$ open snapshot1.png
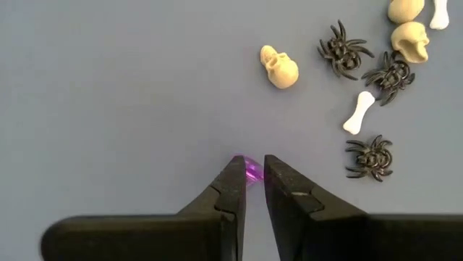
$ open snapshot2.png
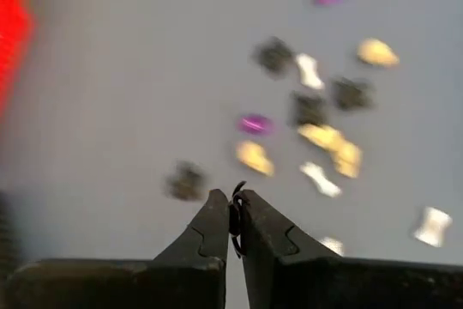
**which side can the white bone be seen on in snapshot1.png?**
right

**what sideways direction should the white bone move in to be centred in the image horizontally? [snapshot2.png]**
left

